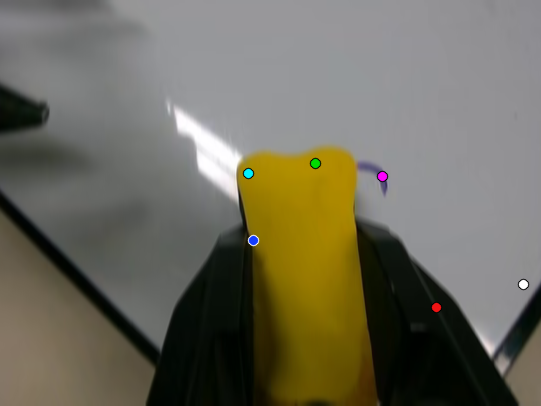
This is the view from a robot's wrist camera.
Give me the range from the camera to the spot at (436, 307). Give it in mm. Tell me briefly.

65 mm.

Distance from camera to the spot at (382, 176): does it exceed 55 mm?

yep

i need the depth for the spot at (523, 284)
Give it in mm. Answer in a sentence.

It's roughly 105 mm from the lens.

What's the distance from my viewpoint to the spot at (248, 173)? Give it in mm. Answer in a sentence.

It's roughly 99 mm from the lens.

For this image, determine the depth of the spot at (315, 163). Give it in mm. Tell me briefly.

Somewhere near 99 mm.

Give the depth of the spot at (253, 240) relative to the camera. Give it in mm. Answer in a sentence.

The depth is 91 mm.

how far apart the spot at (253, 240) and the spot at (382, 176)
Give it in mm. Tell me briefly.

Somewhere around 56 mm.

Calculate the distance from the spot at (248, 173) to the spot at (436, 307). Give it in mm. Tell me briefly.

approx 58 mm

